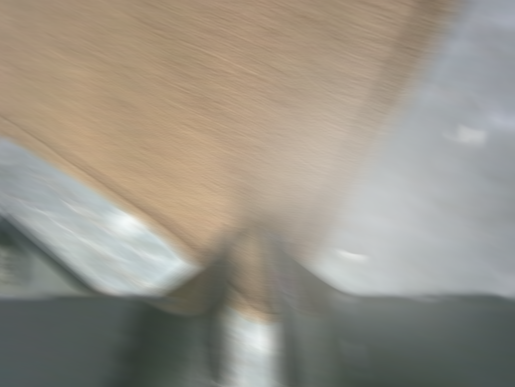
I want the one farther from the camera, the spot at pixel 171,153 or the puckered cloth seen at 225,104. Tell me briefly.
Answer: It's the spot at pixel 171,153.
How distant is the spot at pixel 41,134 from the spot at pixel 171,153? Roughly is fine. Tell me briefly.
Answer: approx 11 centimetres
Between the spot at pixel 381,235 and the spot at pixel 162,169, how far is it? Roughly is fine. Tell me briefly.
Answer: Just about 11 centimetres.
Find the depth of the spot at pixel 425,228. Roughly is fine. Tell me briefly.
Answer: It's about 12 centimetres away.
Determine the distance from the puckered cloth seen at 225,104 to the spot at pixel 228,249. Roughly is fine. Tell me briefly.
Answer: Approximately 6 centimetres.
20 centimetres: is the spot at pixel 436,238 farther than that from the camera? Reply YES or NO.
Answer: NO
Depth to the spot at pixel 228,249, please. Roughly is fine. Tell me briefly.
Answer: It's about 12 centimetres away.
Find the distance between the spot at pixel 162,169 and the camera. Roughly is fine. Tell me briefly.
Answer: 17 centimetres.
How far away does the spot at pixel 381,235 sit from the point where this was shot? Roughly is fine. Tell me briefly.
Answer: The camera is 13 centimetres from the spot at pixel 381,235.
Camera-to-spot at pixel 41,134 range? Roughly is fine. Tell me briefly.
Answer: That's 20 centimetres.
